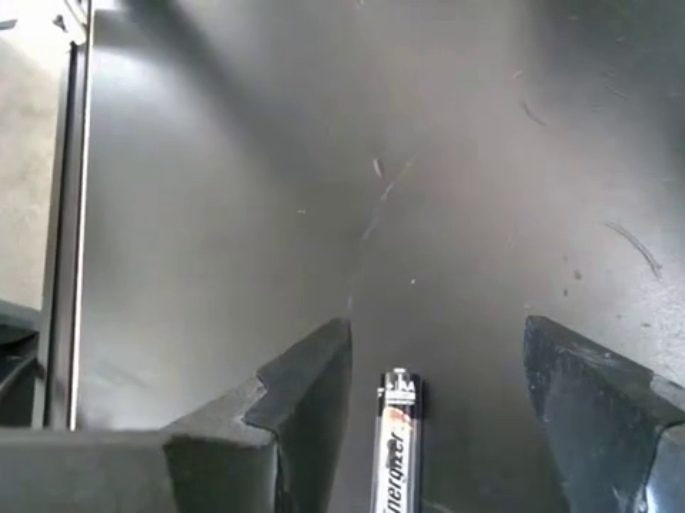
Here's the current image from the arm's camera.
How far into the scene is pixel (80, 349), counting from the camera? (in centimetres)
The range from the camera to pixel (80, 349) is 23.0cm.
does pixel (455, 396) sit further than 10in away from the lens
no
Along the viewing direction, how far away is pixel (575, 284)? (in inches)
Pixel (575, 284) lies at roughly 5.9in from the camera.
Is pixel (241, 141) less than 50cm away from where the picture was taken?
yes
